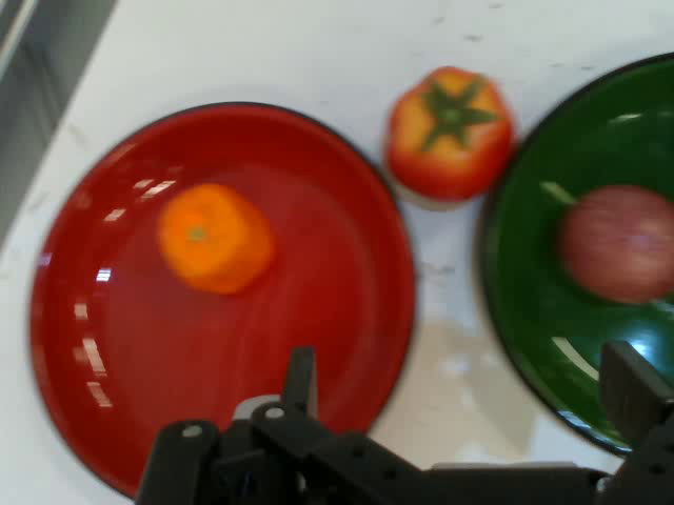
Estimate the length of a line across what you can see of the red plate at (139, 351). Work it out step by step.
Physical size ~ 24.1 cm
Edges: (32, 338), (405, 234)
Size in the image = sqrt((405 - 32)**2 + (338 - 234)**2) = 387 px
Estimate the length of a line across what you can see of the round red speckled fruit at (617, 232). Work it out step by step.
Physical size ~ 6.0 cm
Edges: (617, 185), (617, 301)
Size in the image = 301 - 185 = 116 px
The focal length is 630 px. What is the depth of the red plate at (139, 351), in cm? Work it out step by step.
Distance from the camera = focal length * physical size / size in the image = 630 * 24.1 / 387 = 39.2 cm
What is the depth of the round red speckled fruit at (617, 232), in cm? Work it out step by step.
Distance from the camera = focal length * physical size / size in the image = 630 * 6.0 / 116 = 32.6 cm
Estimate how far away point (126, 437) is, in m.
0.404
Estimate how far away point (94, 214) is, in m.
0.424
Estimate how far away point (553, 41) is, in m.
0.402
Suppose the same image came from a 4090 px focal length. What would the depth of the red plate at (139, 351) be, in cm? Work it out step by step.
Distance from the camera = focal length * physical size / size in the image = 4090 * 24.1 / 387 = 254.7 cm
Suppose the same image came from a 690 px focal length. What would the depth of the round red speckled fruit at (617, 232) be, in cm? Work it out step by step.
Distance from the camera = focal length * physical size / size in the image = 690 * 6.0 / 116 = 35.7 cm
